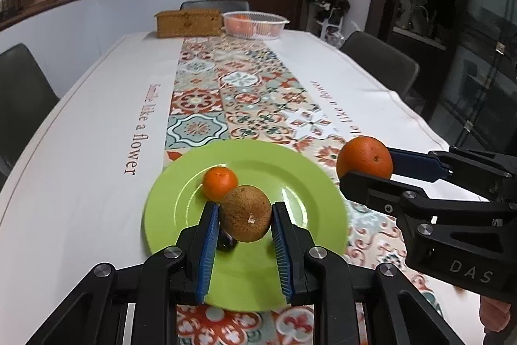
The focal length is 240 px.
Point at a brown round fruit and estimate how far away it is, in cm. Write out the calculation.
Pixel: (246, 207)
Endpoints: (245, 185), (245, 242)
Span in the image = 242 - 185 = 57 px
Real span ≈ 2.7 cm
Depth = focal length · real span / span in the image = 240 · 2.7 / 57 = 11.4 cm
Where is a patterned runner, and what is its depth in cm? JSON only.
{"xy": [233, 87], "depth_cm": 48.9}
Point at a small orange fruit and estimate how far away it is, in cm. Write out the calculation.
Pixel: (218, 179)
Endpoints: (204, 194), (230, 170)
Span in the image = √((230 - 204)² + (194 - 170)²) = 35 px
Real span ≈ 3.8 cm
Depth = focal length · real span / span in the image = 240 · 3.8 / 35 = 26.1 cm
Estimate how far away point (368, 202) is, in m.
0.114
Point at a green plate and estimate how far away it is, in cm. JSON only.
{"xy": [244, 278], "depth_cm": 19.0}
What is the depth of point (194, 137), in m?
0.353
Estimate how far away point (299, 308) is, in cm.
17.6
